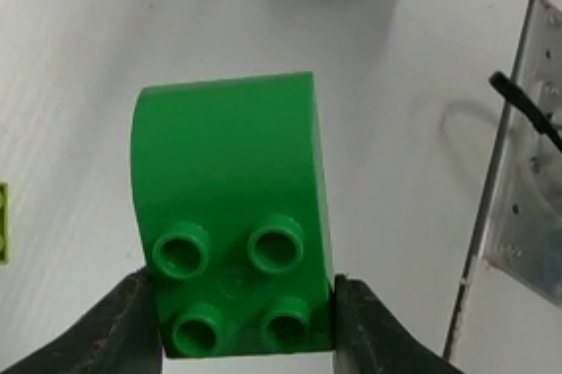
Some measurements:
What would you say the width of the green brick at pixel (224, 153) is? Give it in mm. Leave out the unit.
32
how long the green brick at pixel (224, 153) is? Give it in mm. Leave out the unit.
48
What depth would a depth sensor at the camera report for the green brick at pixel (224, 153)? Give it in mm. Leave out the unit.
129
